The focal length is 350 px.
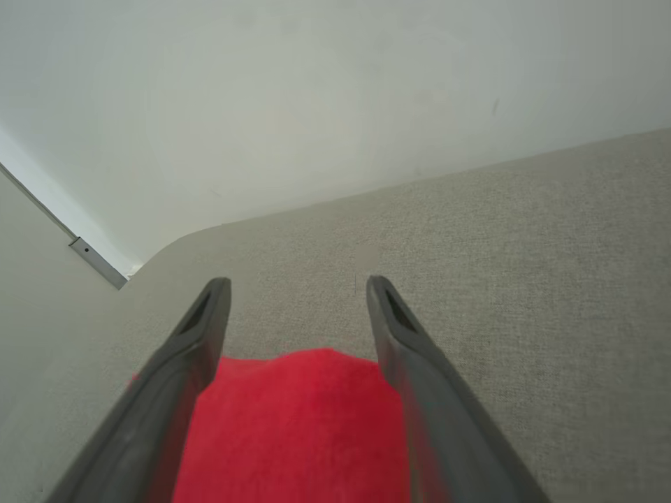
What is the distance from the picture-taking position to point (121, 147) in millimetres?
740

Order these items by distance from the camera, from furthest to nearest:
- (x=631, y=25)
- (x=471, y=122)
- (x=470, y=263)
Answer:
(x=471, y=122) → (x=631, y=25) → (x=470, y=263)

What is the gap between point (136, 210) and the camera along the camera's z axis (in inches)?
34.66

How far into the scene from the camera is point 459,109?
1.515 feet

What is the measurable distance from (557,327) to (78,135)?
0.976 metres

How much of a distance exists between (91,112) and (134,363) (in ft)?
2.059

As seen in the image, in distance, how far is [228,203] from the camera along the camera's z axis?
73.4 cm

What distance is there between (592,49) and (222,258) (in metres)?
0.480

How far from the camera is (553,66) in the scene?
1.303ft

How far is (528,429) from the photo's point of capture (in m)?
0.150

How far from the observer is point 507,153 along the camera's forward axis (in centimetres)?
47.4

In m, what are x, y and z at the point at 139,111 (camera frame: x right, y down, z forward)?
(-0.382, -0.273, 0.654)

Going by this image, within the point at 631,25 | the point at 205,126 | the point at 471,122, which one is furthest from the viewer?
the point at 205,126

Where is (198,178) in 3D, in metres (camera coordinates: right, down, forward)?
(-0.293, -0.155, 0.719)

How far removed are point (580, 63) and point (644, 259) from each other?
0.302 metres

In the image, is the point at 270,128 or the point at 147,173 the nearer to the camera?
the point at 270,128

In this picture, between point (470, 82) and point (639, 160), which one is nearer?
point (639, 160)

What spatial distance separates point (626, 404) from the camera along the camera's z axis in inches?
5.56

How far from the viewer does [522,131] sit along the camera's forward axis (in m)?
0.452

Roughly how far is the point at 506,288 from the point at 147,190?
0.838 metres

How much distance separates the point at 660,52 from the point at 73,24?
0.834 meters

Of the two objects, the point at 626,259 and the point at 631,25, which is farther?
the point at 631,25

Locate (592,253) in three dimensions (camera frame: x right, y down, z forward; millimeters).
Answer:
(148, 2, 205)
